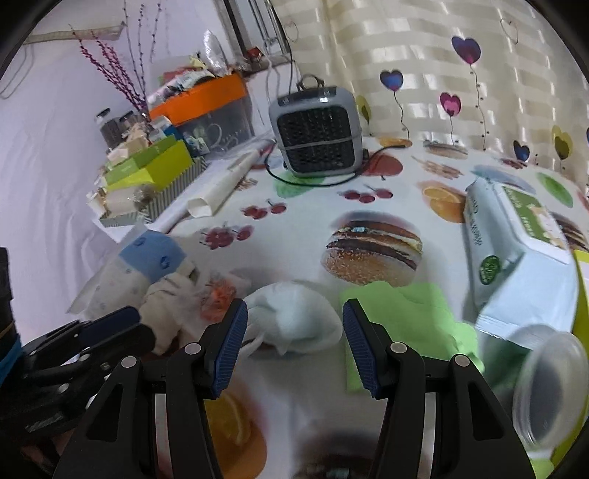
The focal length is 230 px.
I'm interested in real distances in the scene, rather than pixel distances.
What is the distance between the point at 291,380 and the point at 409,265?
0.136m

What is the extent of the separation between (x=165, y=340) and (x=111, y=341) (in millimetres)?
86

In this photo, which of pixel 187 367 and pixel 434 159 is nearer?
pixel 187 367

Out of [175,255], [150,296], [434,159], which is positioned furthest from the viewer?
[434,159]

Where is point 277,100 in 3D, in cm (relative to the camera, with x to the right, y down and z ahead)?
(-2.1, -19.2, 25.2)

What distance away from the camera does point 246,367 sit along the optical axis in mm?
156

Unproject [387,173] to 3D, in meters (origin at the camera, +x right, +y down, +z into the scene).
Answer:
(0.137, -0.107, 0.297)

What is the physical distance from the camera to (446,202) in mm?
224

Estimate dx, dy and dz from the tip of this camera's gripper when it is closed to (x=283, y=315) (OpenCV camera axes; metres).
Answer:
(-0.007, 0.006, 0.008)

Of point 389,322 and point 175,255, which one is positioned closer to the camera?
point 389,322

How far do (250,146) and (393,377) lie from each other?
23.66 inches

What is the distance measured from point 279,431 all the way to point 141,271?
0.188 meters

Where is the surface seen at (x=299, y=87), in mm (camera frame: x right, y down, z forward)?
(10, -235, 275)

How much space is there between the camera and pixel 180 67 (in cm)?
43.3

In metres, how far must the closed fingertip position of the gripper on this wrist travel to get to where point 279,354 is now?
0.049

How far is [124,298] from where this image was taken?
170mm

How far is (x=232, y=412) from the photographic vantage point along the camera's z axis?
0.130 meters

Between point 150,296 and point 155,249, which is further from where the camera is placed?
point 155,249

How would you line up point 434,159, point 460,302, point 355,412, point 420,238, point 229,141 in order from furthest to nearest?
1. point 229,141
2. point 434,159
3. point 420,238
4. point 460,302
5. point 355,412

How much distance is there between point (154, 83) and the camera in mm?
432

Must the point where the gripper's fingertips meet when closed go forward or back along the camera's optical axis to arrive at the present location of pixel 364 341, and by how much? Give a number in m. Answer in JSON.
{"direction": "back", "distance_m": 0.046}

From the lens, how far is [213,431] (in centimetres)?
12.0

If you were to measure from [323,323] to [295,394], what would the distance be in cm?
5.7

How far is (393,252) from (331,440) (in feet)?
0.541

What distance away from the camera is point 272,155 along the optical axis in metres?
0.447

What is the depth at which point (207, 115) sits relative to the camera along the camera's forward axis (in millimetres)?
481

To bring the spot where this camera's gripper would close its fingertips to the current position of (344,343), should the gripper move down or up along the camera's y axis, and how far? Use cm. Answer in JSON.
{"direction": "down", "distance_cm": 3.3}
